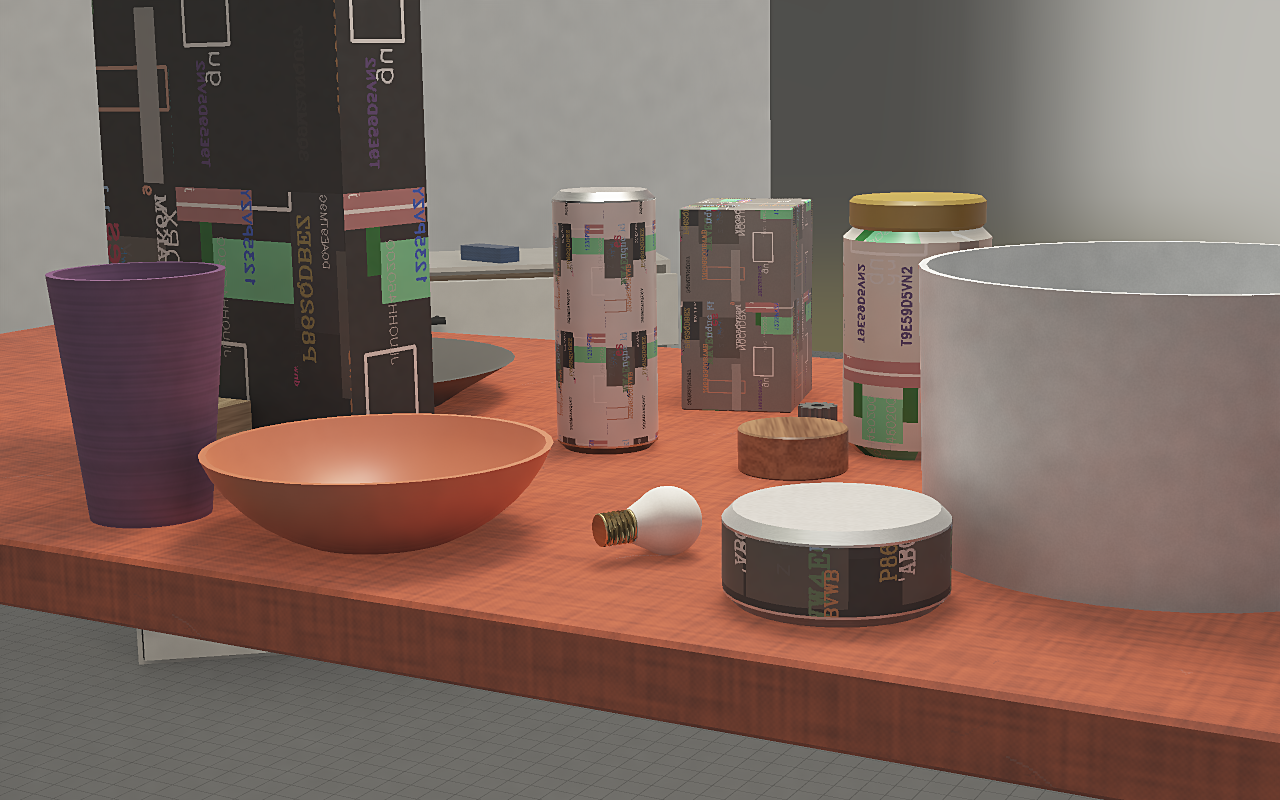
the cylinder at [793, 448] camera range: 880 mm
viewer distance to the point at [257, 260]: 897 mm
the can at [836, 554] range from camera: 645 mm
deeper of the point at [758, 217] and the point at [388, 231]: the point at [758, 217]
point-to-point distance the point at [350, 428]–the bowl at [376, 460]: 20 mm
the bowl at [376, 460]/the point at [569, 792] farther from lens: the point at [569, 792]
